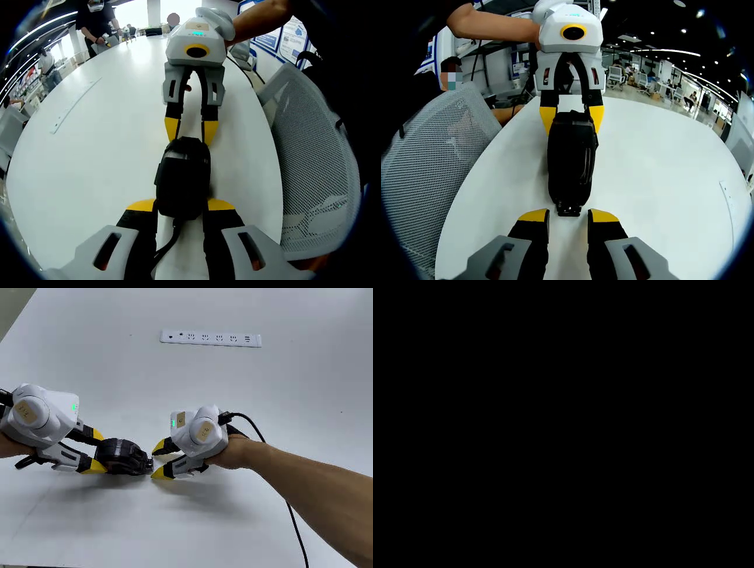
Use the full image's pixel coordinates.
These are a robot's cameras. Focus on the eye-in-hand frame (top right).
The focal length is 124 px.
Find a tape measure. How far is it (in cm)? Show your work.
Pixel: (570, 155)
Opposite edges: (547, 160), (594, 166)
Span in pixels = √((594 - 547)² + (166 - 160)²) = 47 px
Real span ≈ 4.6 cm
Depth = focal length × real span / span in pixels = 124 × 4.6 / 47 = 12.1 cm
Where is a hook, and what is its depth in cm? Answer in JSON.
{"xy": [569, 209], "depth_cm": 12.2}
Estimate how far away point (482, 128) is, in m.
0.229
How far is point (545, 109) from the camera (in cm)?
14.6
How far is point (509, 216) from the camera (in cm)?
12.1
